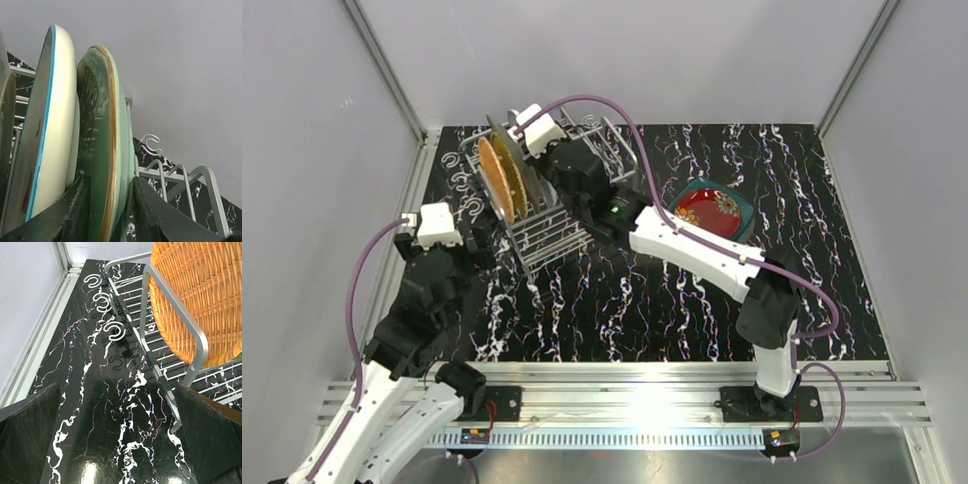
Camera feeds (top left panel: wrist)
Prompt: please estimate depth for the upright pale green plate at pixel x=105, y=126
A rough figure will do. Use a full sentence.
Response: The distance from the camera to the upright pale green plate at pixel x=105, y=126 is 0.13 m.

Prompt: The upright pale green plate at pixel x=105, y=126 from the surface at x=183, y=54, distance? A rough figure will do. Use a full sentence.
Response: Measured point to point, the upright pale green plate at pixel x=105, y=126 and the surface at x=183, y=54 are 0.40 m apart.

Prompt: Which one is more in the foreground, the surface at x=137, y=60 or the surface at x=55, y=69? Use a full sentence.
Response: Looking at the surface at x=137, y=60 and the surface at x=55, y=69, what sits nearer the lens is the surface at x=55, y=69.

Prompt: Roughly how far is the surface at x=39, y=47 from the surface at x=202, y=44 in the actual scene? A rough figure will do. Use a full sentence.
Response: A straight line from the surface at x=39, y=47 to the surface at x=202, y=44 would be 0.33 m long.

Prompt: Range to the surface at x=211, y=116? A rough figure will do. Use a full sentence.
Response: From the viewpoint of this photo, the surface at x=211, y=116 is 0.55 m away.

